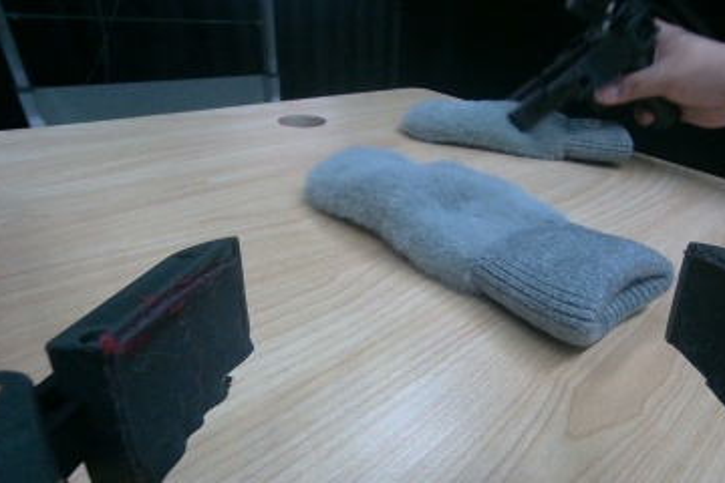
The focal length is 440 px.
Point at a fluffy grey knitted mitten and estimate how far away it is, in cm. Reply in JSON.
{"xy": [574, 276], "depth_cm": 18.5}
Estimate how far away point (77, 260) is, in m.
0.219
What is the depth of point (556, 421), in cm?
15.7
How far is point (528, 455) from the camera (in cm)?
14.4
